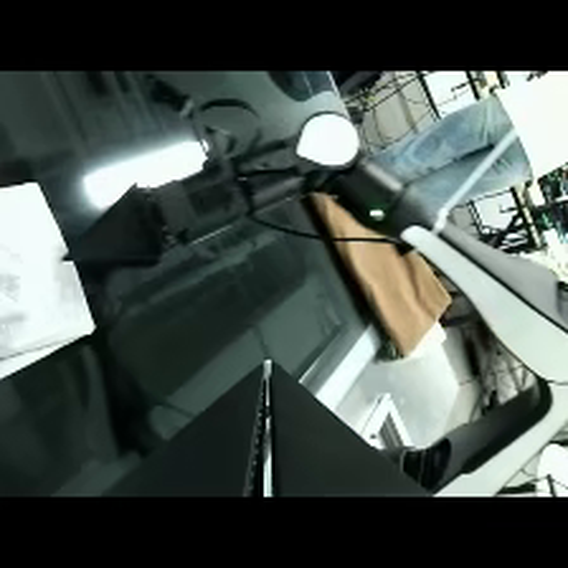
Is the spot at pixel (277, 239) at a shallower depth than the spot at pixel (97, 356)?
no
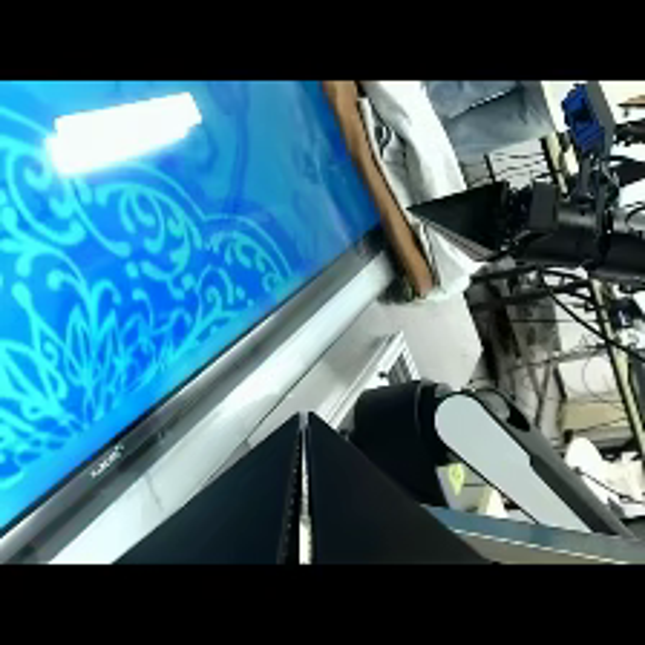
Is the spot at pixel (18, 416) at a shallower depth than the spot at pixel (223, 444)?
yes
